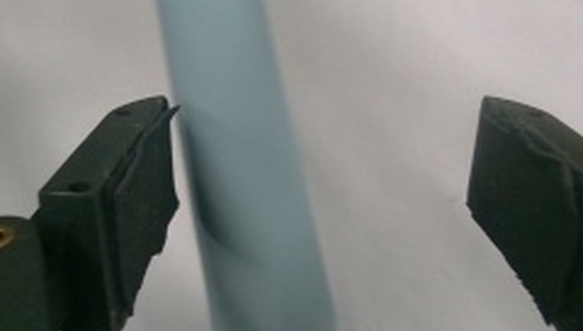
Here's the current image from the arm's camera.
The distance separating the handle at pixel (236,132) and point (397,54) is roughly 120 mm.
From the viewpoint of this photo, point (419,186) is 188 mm away.
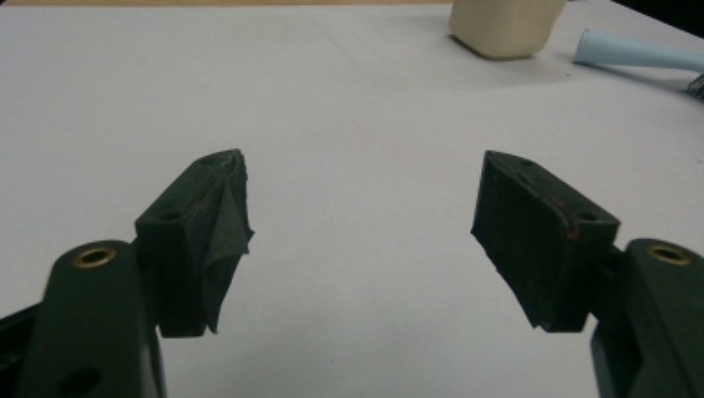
The distance separating the cup at pixel (504,24) and point (133,270) is roughly 377 mm.
From the viewpoint of this photo, the cup at pixel (504,24) is 356 mm away.
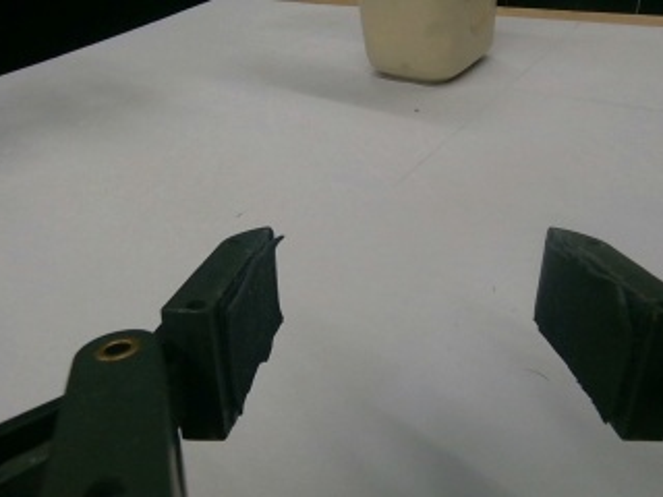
The distance separating point (556,81) and the cup at pixel (429,38) is roughly 91 mm.
From the viewpoint of this photo, the cup at pixel (429,38) is 293 mm away.
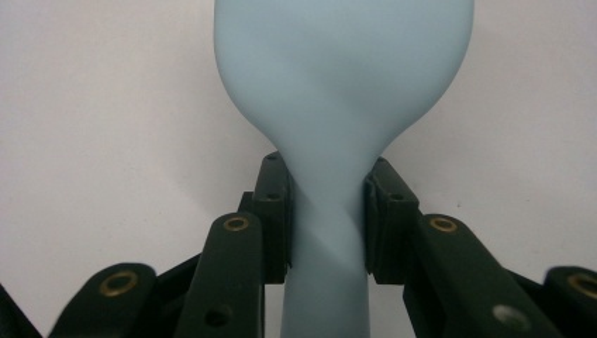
The distance separating point (524,57) and the brush at pixel (331,106) is roughly 157 mm.
From the viewpoint of this photo, the brush at pixel (331,106) is 74 mm away.
